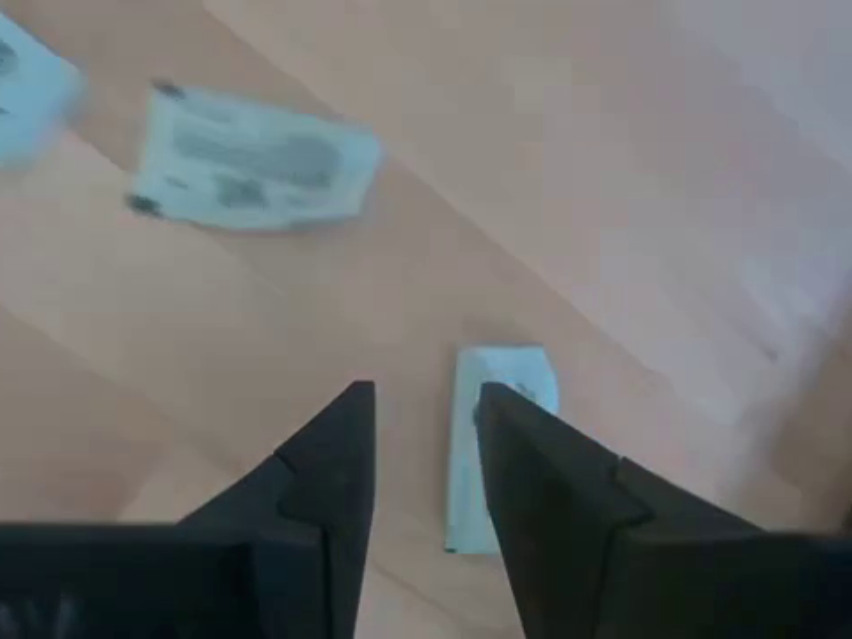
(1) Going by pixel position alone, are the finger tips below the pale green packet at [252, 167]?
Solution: Yes.
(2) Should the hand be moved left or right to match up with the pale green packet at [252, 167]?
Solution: Left, I think.
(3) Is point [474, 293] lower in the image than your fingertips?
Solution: No.
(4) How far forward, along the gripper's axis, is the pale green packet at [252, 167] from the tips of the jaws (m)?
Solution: Around 0.051 meters forward.
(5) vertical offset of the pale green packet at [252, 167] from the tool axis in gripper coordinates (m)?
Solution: You'd move 0.041 meters up.
